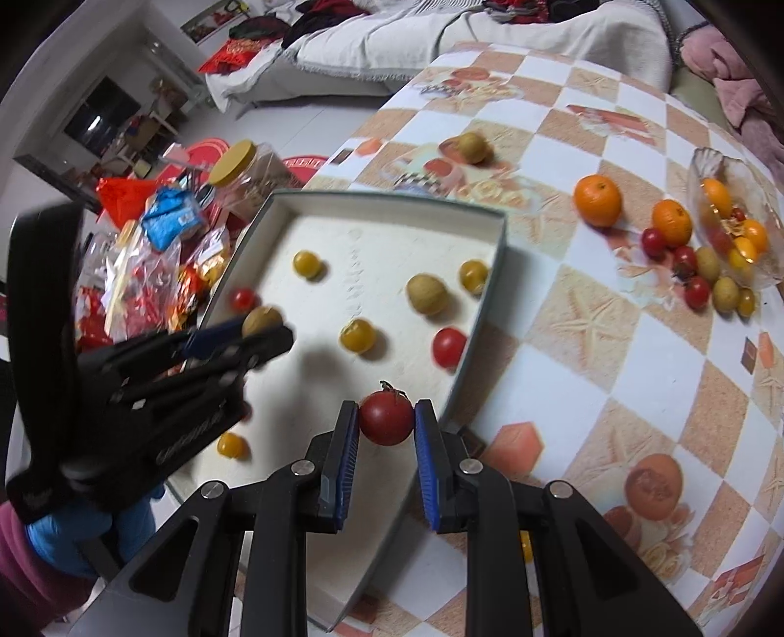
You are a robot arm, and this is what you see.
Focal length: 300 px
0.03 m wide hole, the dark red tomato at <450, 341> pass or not Yes
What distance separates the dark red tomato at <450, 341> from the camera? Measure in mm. I'd say 166 mm.
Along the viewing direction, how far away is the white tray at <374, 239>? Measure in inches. Somewhere near 8.9 in.
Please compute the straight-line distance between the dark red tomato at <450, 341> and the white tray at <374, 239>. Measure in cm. 10.9 cm or so.
